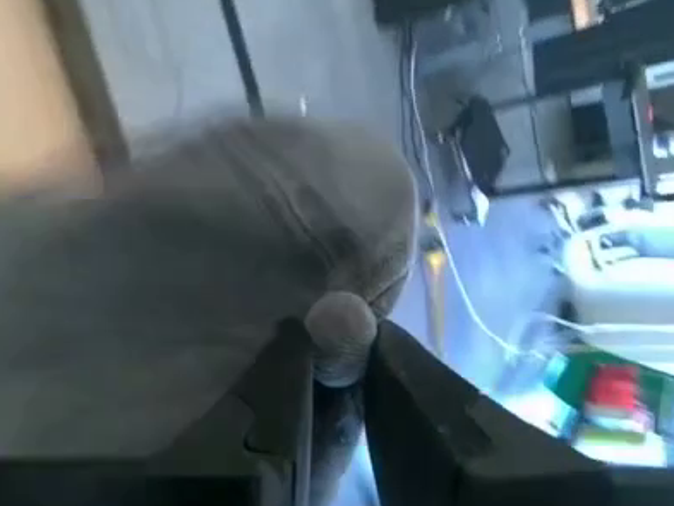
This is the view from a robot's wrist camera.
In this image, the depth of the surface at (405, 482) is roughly 7.8 cm.
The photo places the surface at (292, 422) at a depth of 6.7 cm.
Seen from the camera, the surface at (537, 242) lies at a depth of 475.5 cm.
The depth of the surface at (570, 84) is 322.0 cm.
